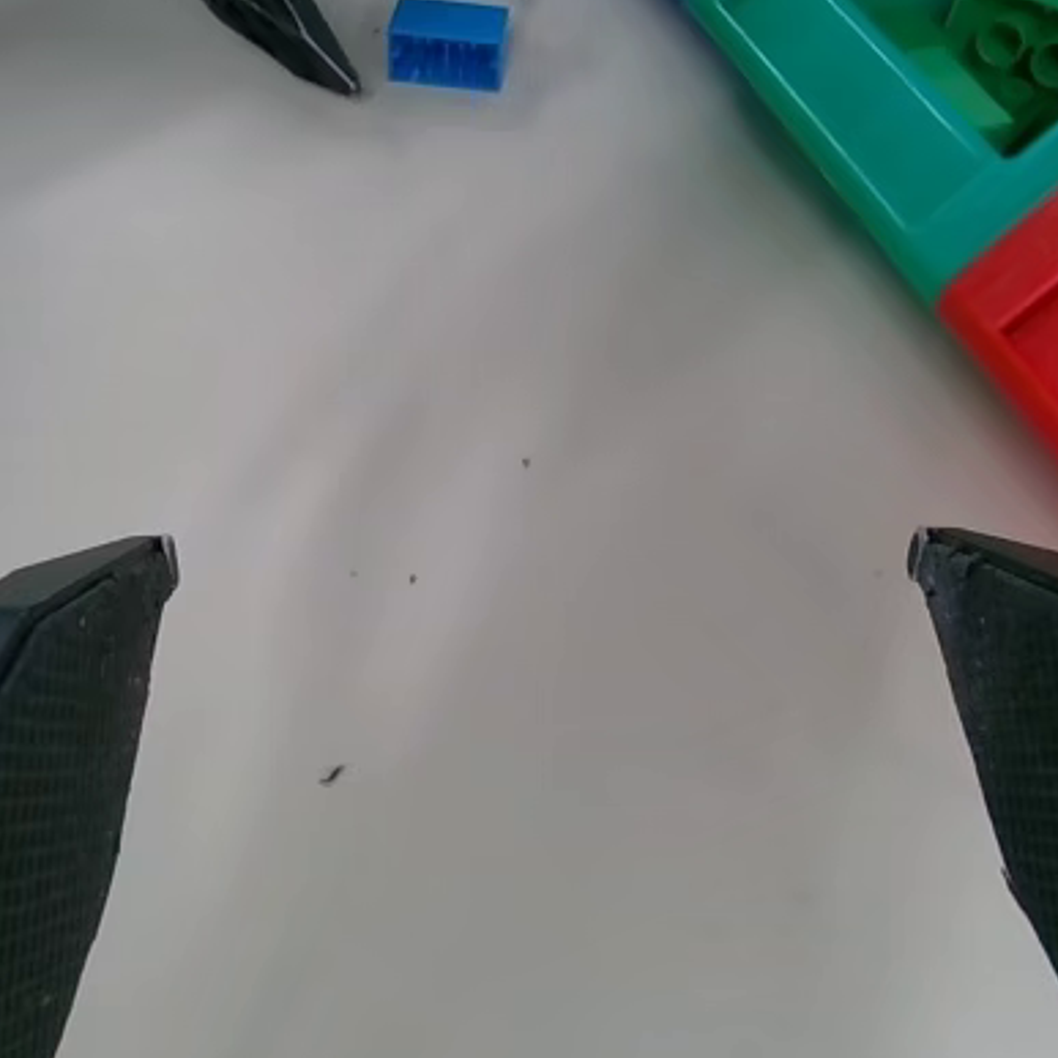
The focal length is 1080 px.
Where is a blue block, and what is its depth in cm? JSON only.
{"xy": [449, 45], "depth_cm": 28.8}
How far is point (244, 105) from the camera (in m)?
0.29
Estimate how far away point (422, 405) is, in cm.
23.7
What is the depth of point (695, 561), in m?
0.21
